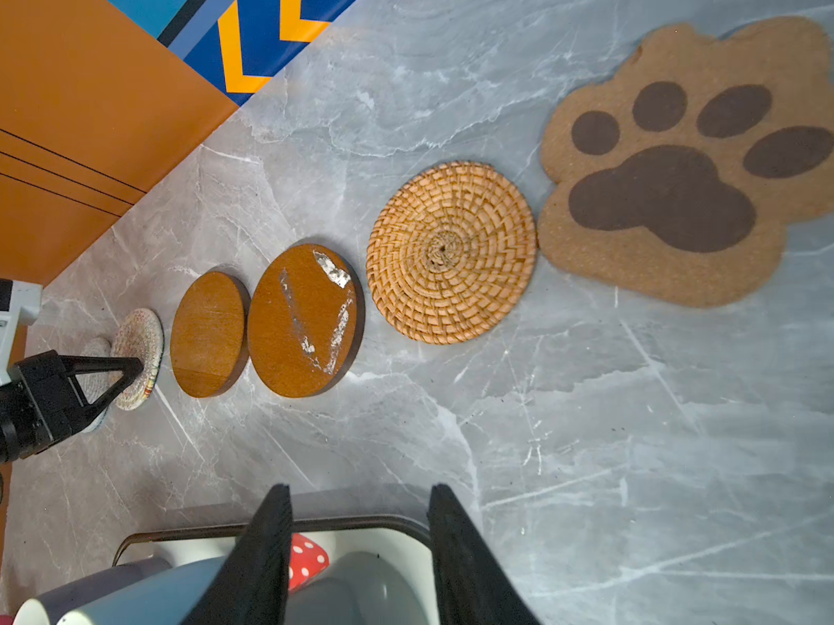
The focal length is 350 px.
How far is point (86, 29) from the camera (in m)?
0.31
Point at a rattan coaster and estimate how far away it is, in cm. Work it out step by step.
Position in the image: (452, 250)
Edges: (390, 200), (512, 307)
Size in the image = √((512 - 390)² + (307 - 200)²) = 162 px
Actual size ≈ 10.5 cm
Distance from the camera = focal length × actual size / size in the image = 350 × 10.5 / 162 = 22.7 cm
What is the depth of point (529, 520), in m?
0.17
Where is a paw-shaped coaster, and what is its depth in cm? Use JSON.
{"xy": [719, 146], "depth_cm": 15.3}
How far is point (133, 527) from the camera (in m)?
0.35
